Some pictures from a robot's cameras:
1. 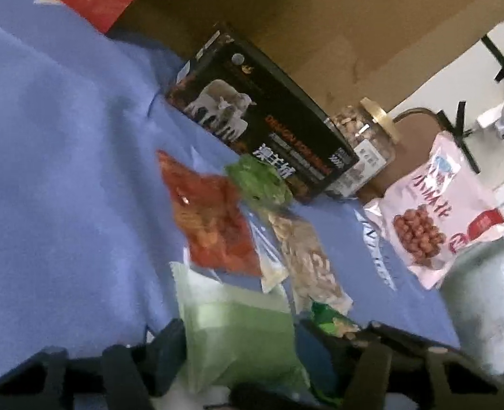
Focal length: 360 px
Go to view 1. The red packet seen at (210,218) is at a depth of 22.0 cm.
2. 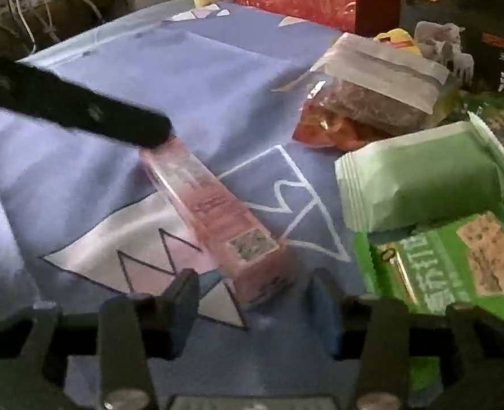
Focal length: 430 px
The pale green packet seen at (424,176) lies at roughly 17.8 cm from the camera.
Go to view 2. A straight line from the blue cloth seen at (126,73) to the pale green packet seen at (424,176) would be 30.7 cm long.
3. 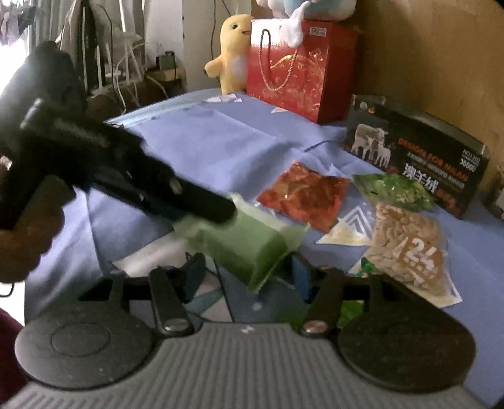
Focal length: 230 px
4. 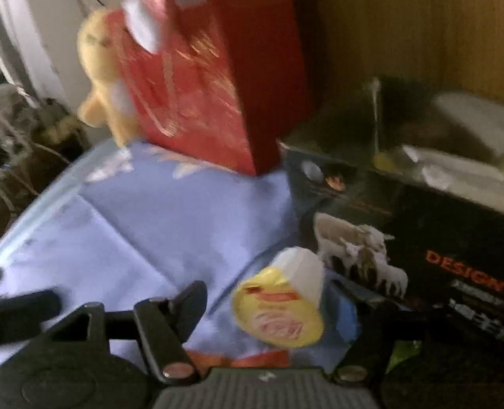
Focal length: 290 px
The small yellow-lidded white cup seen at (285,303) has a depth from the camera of 10.3 cm.
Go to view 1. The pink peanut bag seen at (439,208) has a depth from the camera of 57.5 cm.
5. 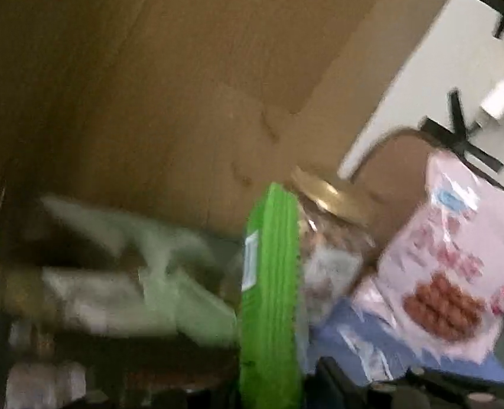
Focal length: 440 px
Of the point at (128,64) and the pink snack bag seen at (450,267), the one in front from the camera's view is the point at (128,64).
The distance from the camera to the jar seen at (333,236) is 38.4 cm.
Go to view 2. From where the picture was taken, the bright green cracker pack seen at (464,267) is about 13.9 cm away.
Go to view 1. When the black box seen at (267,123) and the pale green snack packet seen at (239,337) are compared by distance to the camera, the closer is the pale green snack packet.
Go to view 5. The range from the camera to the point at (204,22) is 32.0 cm.
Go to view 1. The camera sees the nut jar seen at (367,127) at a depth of 48.5 cm.
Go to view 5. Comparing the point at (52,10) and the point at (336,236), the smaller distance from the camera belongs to the point at (52,10).
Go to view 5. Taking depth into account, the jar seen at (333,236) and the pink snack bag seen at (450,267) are 19.3 cm apart.
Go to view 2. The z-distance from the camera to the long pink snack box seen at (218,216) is 17.0 cm.
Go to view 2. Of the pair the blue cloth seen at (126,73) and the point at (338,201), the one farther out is the blue cloth seen at (126,73).
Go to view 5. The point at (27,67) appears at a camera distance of 28.5 cm.
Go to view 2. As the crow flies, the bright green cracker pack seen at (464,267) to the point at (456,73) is 22.1 cm.
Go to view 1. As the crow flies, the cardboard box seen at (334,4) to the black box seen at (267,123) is 24.8 cm.
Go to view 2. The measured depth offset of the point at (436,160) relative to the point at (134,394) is 12.4 cm.
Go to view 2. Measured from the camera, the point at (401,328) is 8.3 cm away.
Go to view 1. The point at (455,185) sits 56.3 cm from the camera.
